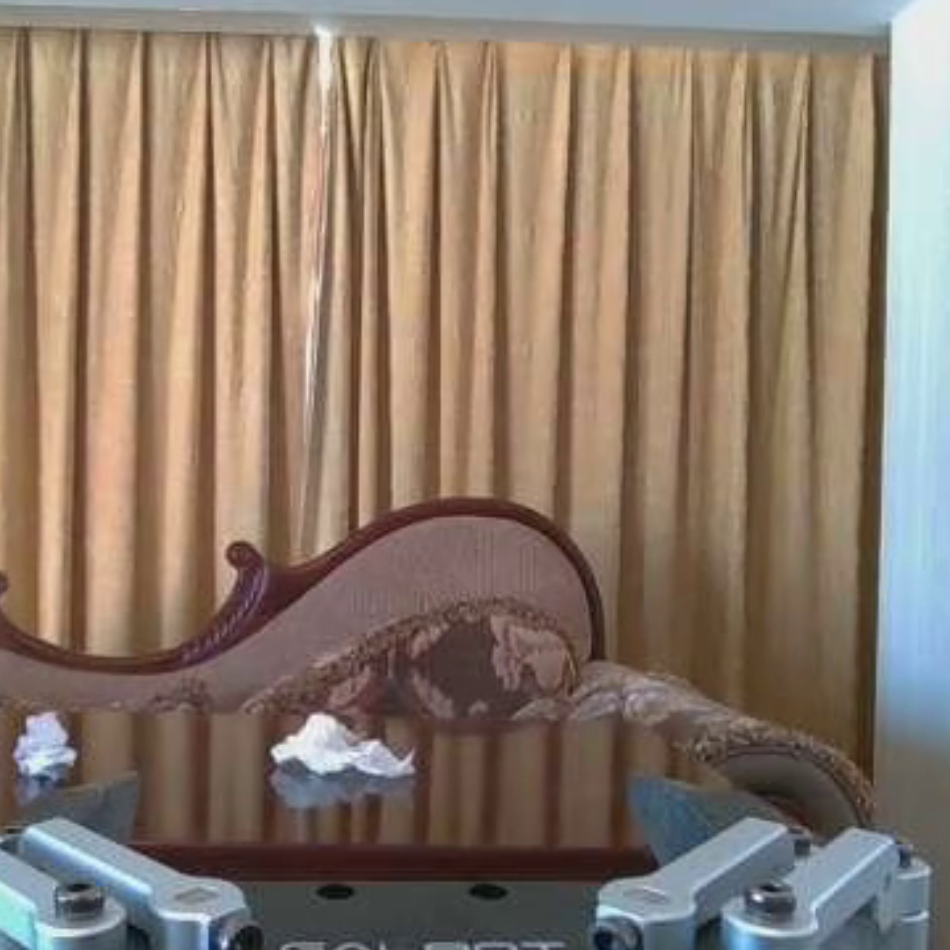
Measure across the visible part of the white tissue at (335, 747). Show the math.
Physical size ≈ 11.3 cm
Opposite edges: (290, 734), (412, 770)
Size in pixels = √((412 - 290)² + (770 - 734)²) = 127 px
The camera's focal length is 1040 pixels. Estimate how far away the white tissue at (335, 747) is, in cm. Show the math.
Depth = focal length · physical size / size in pixels = 1040 · 11.3 / 127 = 92.5 cm
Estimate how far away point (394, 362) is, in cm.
283.8
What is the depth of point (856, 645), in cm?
287.7
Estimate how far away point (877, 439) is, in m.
2.88
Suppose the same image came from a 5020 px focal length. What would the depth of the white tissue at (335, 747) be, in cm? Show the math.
Depth = focal length · physical size / size in pixels = 5020 · 11.3 / 127 = 446.7 cm
